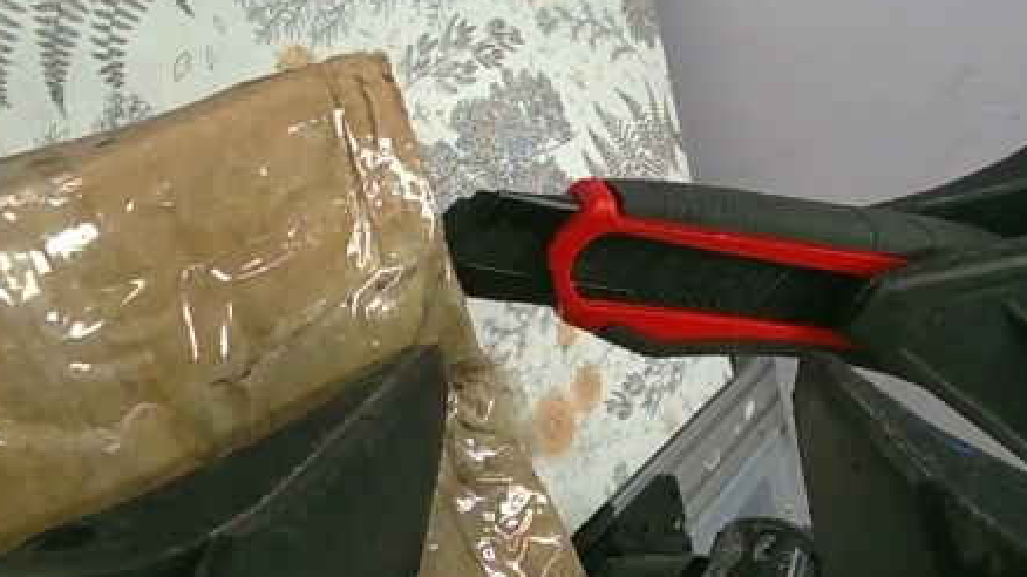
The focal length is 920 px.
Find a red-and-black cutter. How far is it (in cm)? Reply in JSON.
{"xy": [662, 268], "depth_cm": 16.6}
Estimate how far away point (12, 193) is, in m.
0.10
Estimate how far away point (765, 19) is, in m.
0.68
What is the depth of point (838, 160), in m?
0.69
